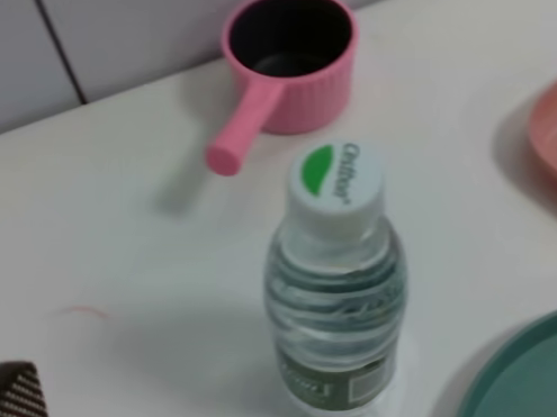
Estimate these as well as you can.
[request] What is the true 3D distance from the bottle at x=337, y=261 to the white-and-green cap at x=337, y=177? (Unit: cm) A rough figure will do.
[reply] Close to 3 cm.
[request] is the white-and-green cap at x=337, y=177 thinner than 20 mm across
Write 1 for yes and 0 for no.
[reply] 0
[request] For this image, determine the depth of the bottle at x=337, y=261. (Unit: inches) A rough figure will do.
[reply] The camera is 11 in from the bottle at x=337, y=261.
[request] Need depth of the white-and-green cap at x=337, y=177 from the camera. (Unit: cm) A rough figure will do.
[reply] Roughly 26 cm from the viewpoint.
